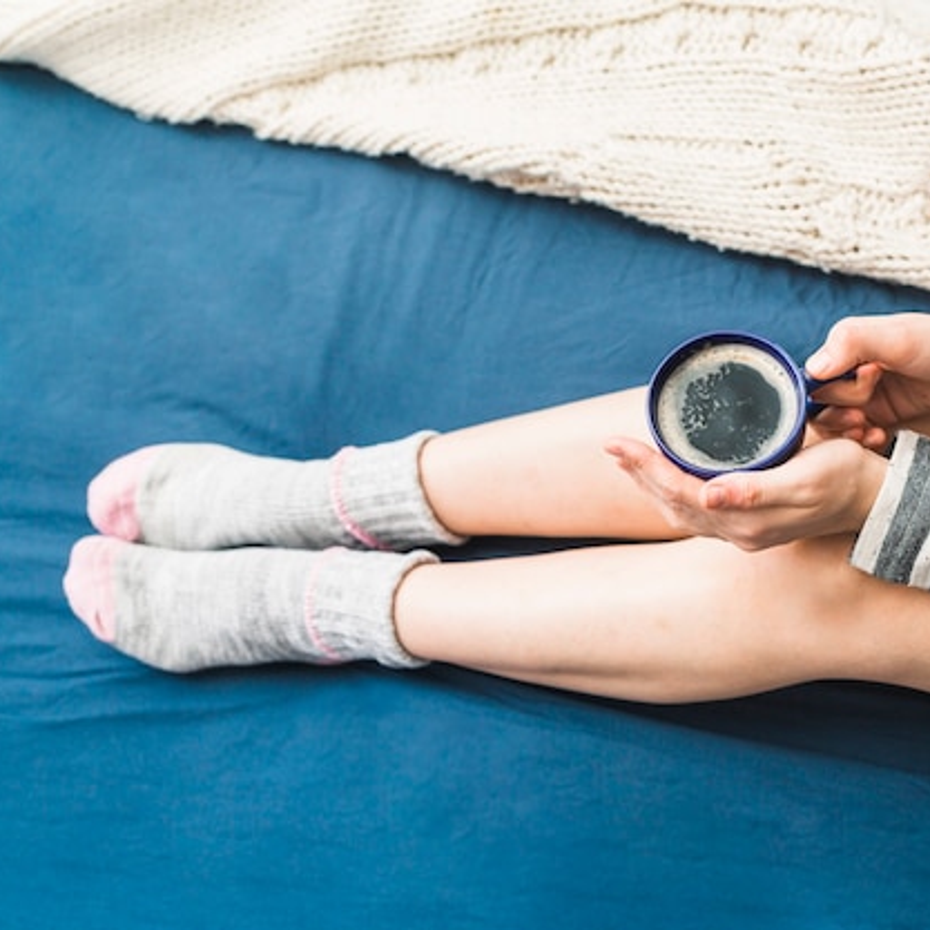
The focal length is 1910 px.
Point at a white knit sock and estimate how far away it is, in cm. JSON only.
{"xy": [266, 500], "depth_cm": 133.7}
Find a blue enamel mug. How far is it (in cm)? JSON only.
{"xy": [730, 404], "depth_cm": 107.5}
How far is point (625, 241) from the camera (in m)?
1.389
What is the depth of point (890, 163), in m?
1.331
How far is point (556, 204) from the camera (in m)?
1.401
